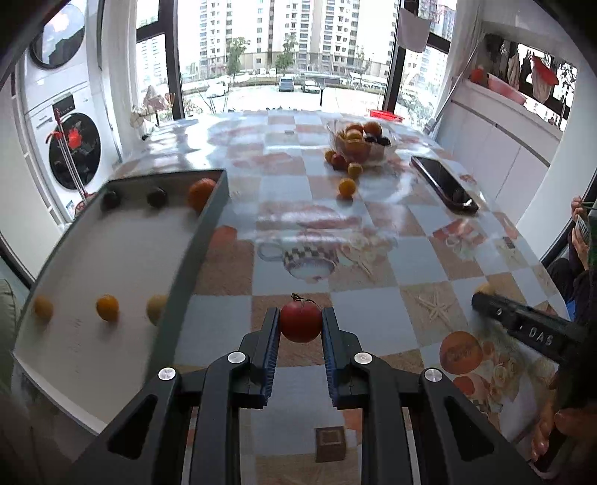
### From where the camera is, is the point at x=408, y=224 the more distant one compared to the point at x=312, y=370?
Yes.

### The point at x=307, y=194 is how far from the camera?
28.5 cm.

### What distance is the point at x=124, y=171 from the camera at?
33.5 cm.

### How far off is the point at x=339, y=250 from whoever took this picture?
22.4 cm.

